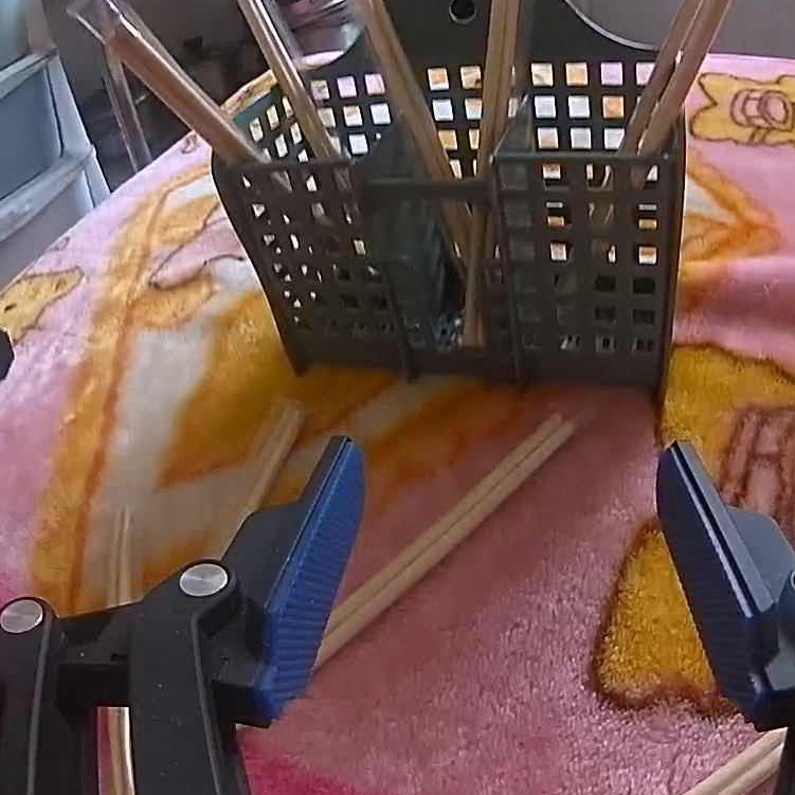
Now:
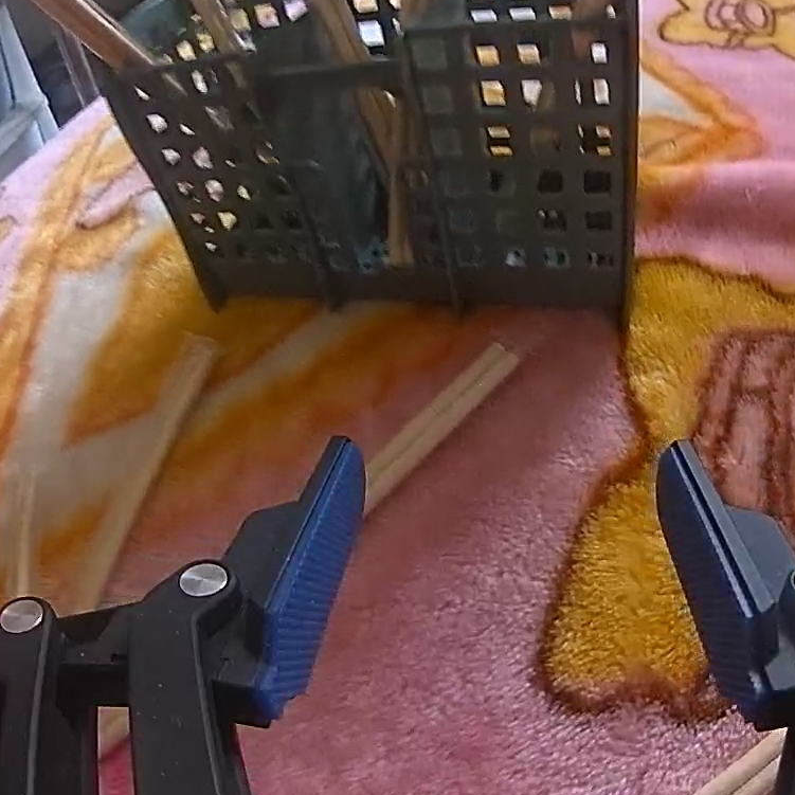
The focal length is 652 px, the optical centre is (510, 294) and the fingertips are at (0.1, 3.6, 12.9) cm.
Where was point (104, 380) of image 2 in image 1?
[192, 432]
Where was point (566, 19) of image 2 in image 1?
[624, 149]
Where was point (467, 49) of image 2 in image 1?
[544, 176]
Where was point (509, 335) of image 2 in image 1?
[564, 408]
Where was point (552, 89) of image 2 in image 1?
[611, 210]
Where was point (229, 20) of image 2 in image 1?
[319, 119]
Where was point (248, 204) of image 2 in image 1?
[338, 287]
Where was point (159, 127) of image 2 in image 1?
[261, 215]
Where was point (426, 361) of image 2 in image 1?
[493, 429]
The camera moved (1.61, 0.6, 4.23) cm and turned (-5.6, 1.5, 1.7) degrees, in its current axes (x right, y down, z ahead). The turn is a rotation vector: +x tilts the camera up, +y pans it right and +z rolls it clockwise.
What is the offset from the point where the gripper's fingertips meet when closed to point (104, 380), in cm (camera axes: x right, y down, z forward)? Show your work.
In image 1: (192, 432)
Lens distortion: too large to triangulate
Estimated depth ≈ 22.8 cm
Right of the camera ≈ -16.7 cm
Down from the camera ≈ 3.5 cm
From the fingertips = (right, down, depth) - fingertips = (-16.7, 3.5, 22.8) - (0.1, 3.6, 12.9) = (-16.8, -0.1, 9.9) cm
Between the fingers? no
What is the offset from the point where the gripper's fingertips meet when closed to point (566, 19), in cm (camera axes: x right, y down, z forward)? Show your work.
In image 1: (624, 149)
Lens distortion: too large to triangulate
Estimated depth ≈ 15.4 cm
Right of the camera ≈ 1.4 cm
Down from the camera ≈ -7.0 cm
From the fingertips = (right, down, depth) - fingertips = (1.4, -7.0, 15.4) - (0.1, 3.6, 12.9) = (1.3, -10.6, 2.5) cm
Between the fingers? no
